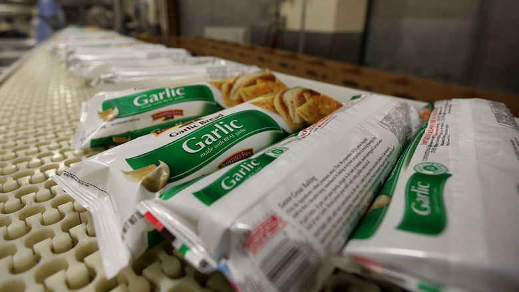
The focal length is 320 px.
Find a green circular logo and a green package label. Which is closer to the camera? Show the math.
Green circular logo: pixel (430, 168), depth ~ 22.6 cm
Green package label: pixel (208, 142), depth ~ 27.4 cm
Comparison: 22.6 < 27.4
Closer to the camera: green circular logo
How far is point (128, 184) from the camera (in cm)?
22.8
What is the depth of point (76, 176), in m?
0.26
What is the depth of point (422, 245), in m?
0.17
